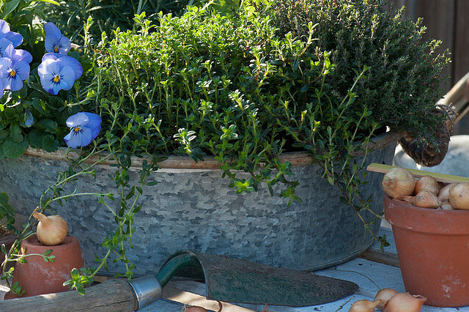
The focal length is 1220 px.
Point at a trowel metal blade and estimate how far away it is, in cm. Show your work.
Location: (258, 281)
Edges: (166, 263), (353, 292)
Span in pixels = √((353 − 166)² + (292 − 263)²) = 189 px
Physical span ≈ 14.4 cm
Depth = focal length × physical span ÷ span in pixels = 1220 × 14.4 ÷ 189 = 93.0 cm
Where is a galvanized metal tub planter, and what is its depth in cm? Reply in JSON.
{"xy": [207, 209], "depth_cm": 95.1}
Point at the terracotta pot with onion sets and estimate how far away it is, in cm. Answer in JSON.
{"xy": [443, 250], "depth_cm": 91.5}
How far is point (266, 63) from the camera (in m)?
0.931
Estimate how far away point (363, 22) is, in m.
0.961
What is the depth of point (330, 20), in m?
0.961
